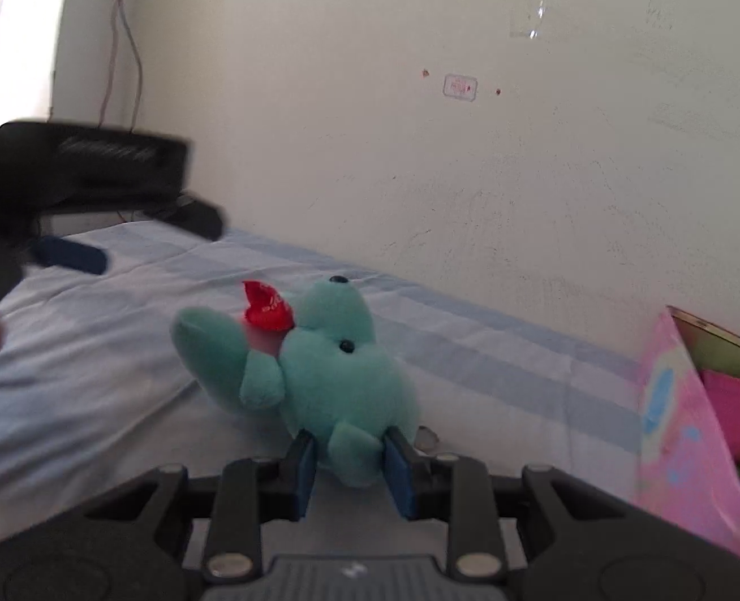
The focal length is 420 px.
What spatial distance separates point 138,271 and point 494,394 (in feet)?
1.03

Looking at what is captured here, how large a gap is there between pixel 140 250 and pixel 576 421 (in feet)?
1.41

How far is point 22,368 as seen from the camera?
0.603 feet

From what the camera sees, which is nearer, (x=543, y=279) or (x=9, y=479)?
(x=9, y=479)

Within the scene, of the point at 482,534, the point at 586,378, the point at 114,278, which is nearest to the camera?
the point at 482,534

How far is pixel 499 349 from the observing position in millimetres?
307

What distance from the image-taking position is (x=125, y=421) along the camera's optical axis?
0.17 metres

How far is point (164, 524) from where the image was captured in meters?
0.06

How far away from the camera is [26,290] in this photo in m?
0.27

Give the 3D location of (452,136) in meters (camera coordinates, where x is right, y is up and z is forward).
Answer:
(0.079, 0.157, 0.374)

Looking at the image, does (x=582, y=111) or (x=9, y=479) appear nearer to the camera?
(x=9, y=479)

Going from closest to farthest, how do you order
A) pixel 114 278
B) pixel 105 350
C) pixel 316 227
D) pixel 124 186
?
pixel 124 186 → pixel 105 350 → pixel 114 278 → pixel 316 227

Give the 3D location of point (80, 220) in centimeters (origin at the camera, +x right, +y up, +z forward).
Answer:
(-47.0, 14.4, 56.1)

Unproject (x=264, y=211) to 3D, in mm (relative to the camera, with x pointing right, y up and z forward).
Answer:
(-128, 112, 498)

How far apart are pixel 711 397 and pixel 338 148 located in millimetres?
403

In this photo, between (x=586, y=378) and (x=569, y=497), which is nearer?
(x=569, y=497)

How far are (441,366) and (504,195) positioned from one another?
193mm

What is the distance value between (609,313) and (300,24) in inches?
17.60

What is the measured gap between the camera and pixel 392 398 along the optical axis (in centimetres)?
12.8

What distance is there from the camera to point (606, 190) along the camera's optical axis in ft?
1.07

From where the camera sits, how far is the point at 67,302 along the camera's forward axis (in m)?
0.27

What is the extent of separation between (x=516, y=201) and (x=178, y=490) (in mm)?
366

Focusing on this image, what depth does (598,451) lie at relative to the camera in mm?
200
